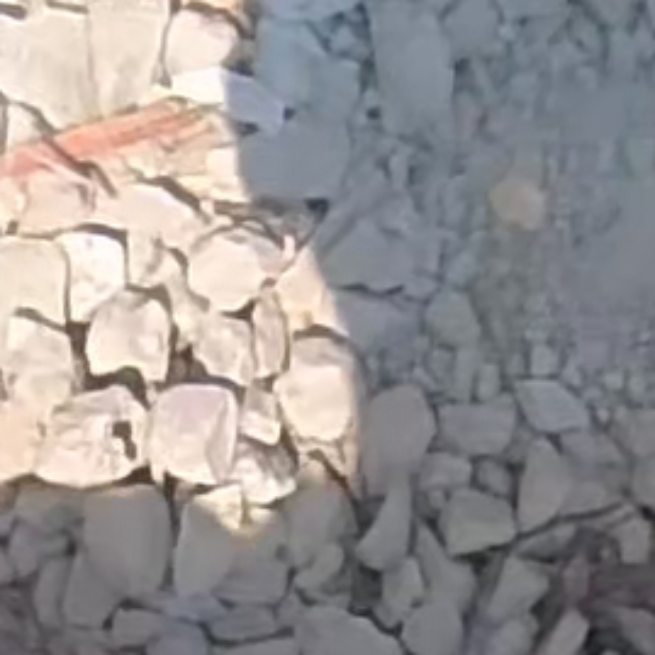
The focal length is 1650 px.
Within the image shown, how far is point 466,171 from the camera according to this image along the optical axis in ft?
1.465

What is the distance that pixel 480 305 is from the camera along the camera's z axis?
44.6 centimetres

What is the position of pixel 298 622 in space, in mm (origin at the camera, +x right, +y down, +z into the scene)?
(-7, 77, 426)

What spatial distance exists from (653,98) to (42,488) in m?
0.190

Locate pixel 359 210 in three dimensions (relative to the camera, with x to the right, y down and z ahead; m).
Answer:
(0.008, -0.030, 0.434)

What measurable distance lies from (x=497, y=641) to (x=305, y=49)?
0.519ft

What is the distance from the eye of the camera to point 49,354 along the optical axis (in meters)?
0.416

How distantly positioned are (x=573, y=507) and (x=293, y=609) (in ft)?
0.252

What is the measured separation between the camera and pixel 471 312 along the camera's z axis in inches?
17.48

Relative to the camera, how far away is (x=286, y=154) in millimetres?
434

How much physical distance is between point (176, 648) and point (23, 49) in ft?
0.524

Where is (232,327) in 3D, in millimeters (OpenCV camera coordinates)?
(-24, 0, 425)

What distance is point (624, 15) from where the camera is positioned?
0.443 m

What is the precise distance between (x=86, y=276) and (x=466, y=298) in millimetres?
101

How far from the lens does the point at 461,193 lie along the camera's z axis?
0.447 m

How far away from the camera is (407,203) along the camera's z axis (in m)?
0.441

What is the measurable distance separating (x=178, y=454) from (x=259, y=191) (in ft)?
0.250

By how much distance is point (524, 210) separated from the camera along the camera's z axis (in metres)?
0.442
